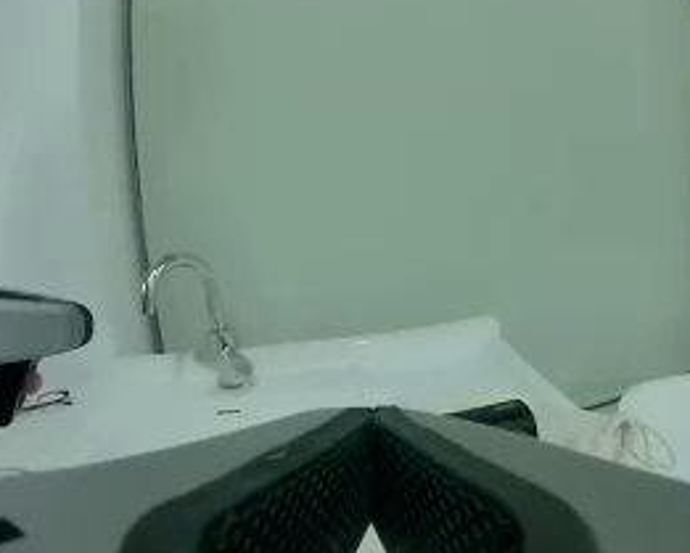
Input: What's the z-distance of pixel (x=204, y=11) from the camera? I need it in centimetres.
Output: Approximately 74.8 cm
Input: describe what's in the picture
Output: A wrist or gripper camera view of a white sink area with a curved chrome tap against a pale green-grey wall, with dark and grey gripper parts in the foreground.
Input: Can you tell me which is farther away, pixel (x=300, y=154) or the single chrome faucet at pixel (x=231, y=366)?
Output: Pixel (x=300, y=154)
Input: Pixel (x=561, y=96) or pixel (x=680, y=361), farther from camera?
Output: Pixel (x=680, y=361)
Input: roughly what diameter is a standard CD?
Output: A standard CD is 12 cm across.
Input: From the camera, how far is pixel (x=278, y=162)? I need it in centimetres.
Output: Approximately 82.6 cm
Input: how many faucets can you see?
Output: There is one faucet.
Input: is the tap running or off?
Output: Looks off, no water visible
